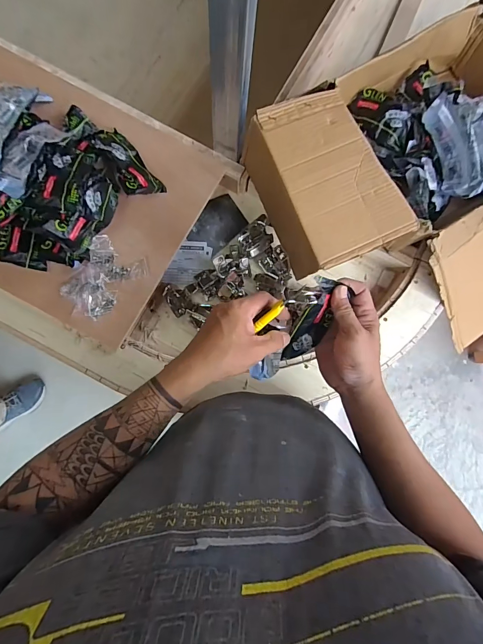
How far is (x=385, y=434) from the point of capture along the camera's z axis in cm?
38.5

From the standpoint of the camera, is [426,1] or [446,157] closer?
[446,157]

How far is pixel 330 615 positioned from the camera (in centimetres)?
17.5

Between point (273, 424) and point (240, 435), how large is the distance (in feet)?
0.15

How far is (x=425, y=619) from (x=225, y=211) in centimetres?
62.2

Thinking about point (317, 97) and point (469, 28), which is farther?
point (469, 28)

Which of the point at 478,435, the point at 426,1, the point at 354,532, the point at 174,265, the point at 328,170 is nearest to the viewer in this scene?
the point at 354,532

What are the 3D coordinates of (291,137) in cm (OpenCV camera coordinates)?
(7.4, -27.3, 49.9)

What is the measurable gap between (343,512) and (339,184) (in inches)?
17.24

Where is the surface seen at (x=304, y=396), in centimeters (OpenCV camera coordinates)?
(10.6, 12.6, 56.8)

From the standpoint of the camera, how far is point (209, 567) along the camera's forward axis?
0.19 metres

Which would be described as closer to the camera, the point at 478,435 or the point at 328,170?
the point at 328,170

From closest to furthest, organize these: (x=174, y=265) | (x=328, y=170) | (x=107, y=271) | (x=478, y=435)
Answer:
(x=328, y=170) → (x=107, y=271) → (x=174, y=265) → (x=478, y=435)

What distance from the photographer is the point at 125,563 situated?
18.7cm

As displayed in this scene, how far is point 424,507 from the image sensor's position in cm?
35.3

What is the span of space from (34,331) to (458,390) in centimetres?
157.7

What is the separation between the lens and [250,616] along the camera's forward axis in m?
0.17

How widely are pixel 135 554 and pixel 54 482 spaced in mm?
176

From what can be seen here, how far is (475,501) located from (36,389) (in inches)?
71.84

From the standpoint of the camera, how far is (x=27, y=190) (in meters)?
0.48

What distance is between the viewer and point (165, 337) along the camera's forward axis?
0.61m

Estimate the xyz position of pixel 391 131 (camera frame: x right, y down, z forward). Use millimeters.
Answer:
(253, -321, 567)

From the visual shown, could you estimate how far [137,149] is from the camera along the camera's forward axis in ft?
1.94
